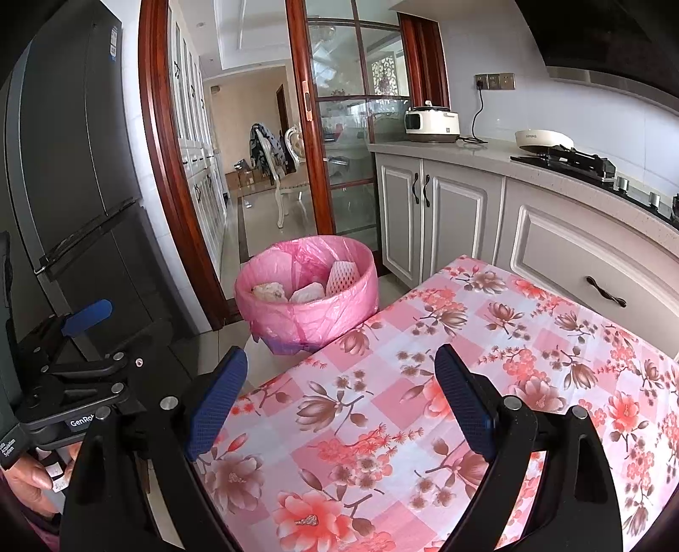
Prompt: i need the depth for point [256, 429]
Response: 26.4 centimeters

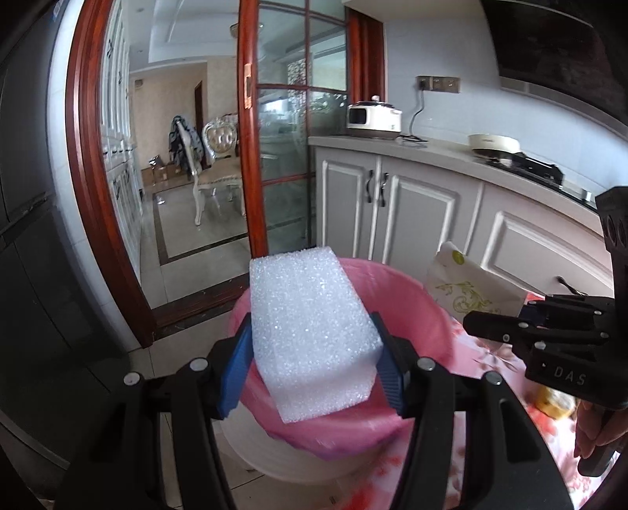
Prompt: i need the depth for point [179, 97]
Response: 369.1 centimeters

